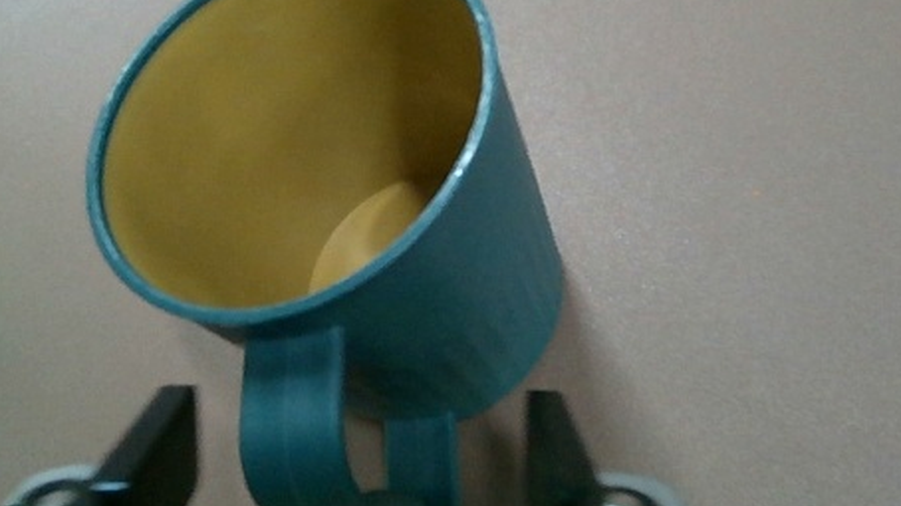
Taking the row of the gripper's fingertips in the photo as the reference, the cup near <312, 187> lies above it.
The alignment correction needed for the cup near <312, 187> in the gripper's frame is 1.7 centimeters to the left and 4.9 centimeters up.
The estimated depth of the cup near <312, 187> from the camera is 22.0 centimeters.
